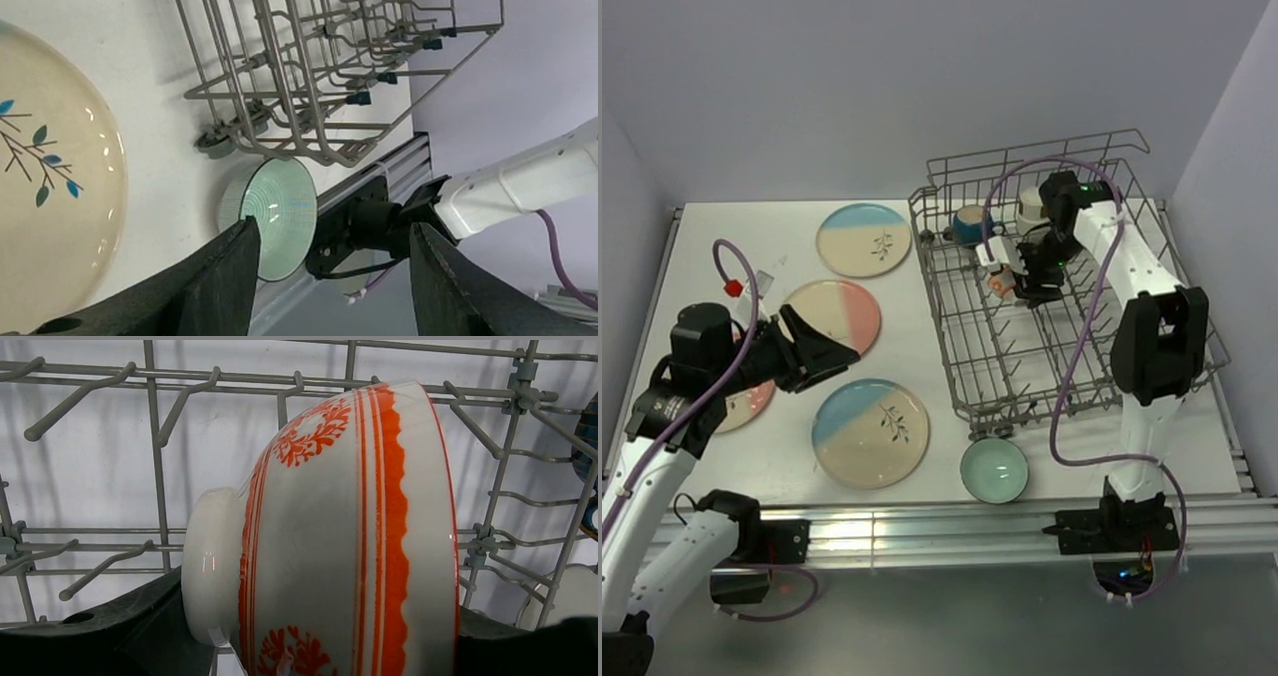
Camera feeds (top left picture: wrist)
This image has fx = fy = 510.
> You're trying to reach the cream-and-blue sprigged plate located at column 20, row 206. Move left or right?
Left.
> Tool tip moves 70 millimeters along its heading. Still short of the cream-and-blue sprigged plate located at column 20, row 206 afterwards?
Yes.
